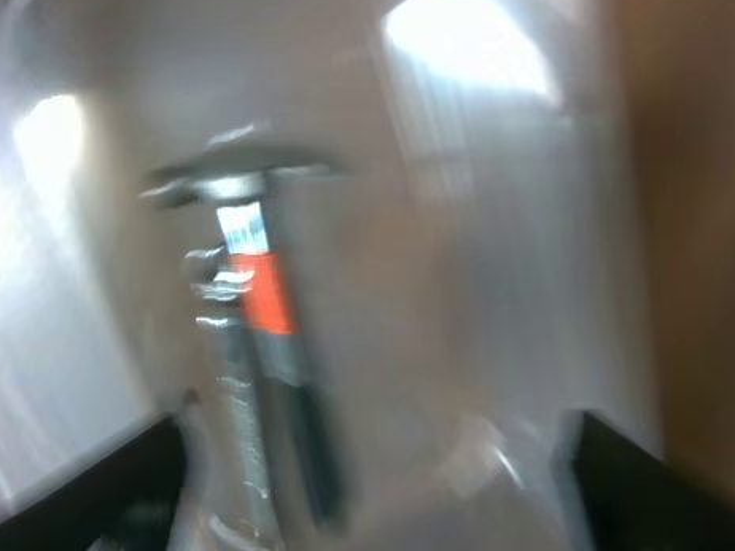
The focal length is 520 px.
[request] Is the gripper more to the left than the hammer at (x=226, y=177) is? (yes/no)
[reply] no
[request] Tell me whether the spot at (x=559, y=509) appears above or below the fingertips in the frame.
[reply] below
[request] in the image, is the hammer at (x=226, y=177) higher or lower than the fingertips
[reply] higher
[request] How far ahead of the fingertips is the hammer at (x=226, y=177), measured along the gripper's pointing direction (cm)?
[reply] 14.9
